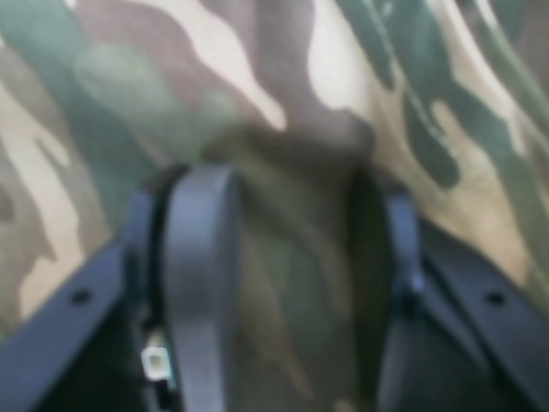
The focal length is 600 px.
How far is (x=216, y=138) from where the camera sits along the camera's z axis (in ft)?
0.383

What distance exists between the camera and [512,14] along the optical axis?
0.106 m

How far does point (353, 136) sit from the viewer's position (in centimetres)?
11.1

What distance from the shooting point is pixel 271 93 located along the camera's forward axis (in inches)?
4.47

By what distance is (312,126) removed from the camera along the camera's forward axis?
4.36 inches

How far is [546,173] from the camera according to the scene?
98 millimetres

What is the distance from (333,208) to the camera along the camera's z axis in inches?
4.48
